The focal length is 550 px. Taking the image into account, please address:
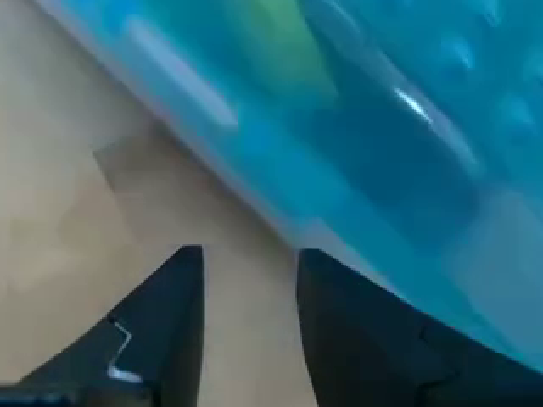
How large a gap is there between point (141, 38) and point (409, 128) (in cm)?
5.7

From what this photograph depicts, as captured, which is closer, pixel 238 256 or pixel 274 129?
pixel 274 129

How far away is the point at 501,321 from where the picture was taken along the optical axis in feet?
0.425

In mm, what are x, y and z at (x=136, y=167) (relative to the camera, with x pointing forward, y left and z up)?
(147, 37, 10)

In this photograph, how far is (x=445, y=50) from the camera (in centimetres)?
12.2

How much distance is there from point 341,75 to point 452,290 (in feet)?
0.173

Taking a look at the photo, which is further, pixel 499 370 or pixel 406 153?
pixel 406 153

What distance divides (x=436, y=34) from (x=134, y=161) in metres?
0.081

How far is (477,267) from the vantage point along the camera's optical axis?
12.6 cm

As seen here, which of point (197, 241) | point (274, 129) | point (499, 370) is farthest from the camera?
point (197, 241)

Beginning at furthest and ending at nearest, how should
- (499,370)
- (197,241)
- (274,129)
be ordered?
(197,241)
(274,129)
(499,370)

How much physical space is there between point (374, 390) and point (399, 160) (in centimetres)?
5.7

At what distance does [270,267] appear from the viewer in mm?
159

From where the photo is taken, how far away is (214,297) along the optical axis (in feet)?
0.493

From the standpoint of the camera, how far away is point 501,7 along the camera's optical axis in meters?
0.135

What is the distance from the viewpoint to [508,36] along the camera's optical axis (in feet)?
0.438

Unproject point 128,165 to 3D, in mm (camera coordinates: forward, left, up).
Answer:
(146, 39, 10)

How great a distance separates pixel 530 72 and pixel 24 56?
12.5cm

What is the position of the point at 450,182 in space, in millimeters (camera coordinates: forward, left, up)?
(120, -37, 5)

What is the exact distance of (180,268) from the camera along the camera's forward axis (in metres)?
0.093

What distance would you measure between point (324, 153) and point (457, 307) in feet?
0.148

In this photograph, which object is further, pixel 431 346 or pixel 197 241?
pixel 197 241

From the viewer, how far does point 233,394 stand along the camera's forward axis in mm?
147
